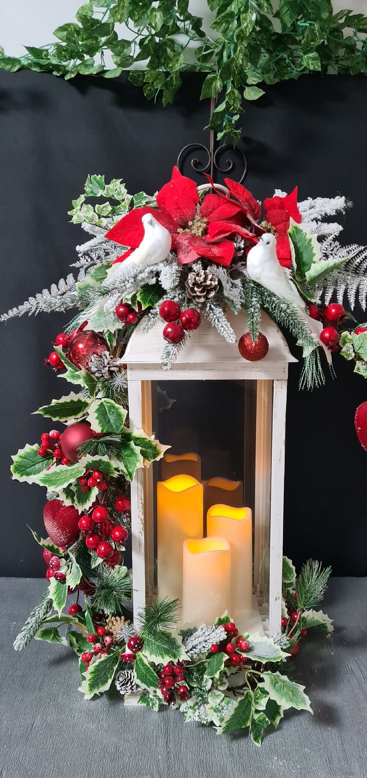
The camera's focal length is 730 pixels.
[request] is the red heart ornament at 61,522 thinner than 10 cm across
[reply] yes
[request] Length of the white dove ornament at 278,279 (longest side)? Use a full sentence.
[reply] The actual length of the white dove ornament at 278,279 is close to 18.5 cm.
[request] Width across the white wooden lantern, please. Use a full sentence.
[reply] The white wooden lantern is roughly 22.0 cm across.
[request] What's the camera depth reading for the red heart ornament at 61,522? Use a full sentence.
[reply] The distance from the camera to the red heart ornament at 61,522 is 113.3 cm.
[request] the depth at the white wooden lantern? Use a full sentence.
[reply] Relative to the camera, the white wooden lantern sits at a depth of 110.0 cm.
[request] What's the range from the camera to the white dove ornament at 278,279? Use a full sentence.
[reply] The camera sees the white dove ornament at 278,279 at a depth of 98.3 cm.
